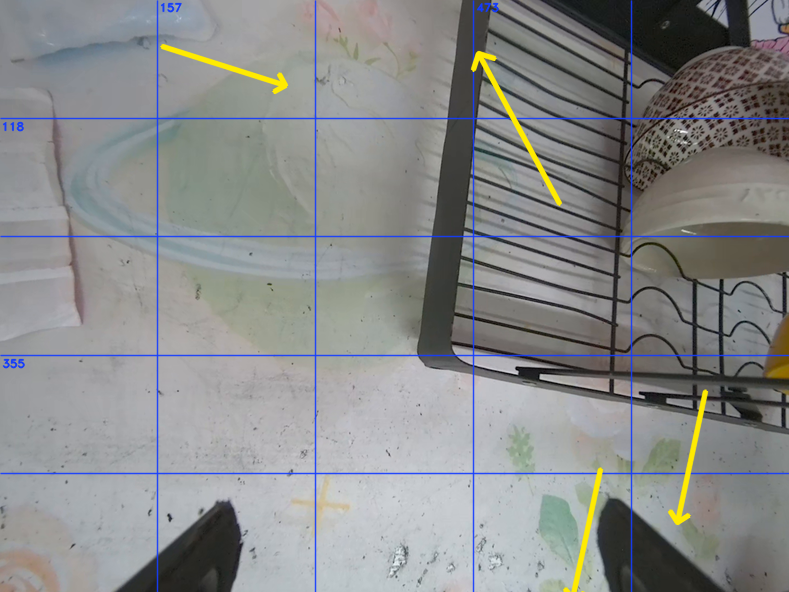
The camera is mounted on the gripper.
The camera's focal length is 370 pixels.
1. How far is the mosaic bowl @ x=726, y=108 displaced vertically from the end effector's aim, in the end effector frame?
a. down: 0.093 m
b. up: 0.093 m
b
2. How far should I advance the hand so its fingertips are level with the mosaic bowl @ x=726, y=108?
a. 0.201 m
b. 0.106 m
a
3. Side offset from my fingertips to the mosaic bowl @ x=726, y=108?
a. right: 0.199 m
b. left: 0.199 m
a
